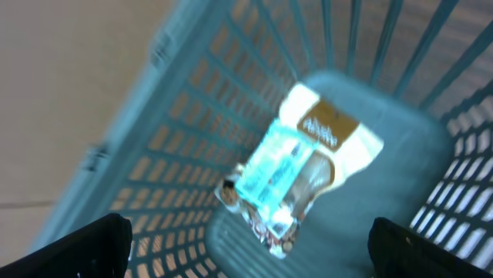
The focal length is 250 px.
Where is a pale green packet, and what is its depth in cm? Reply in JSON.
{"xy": [285, 150], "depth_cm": 35.1}
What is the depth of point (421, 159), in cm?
32.9
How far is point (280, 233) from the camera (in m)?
0.348
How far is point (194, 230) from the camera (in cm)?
38.7
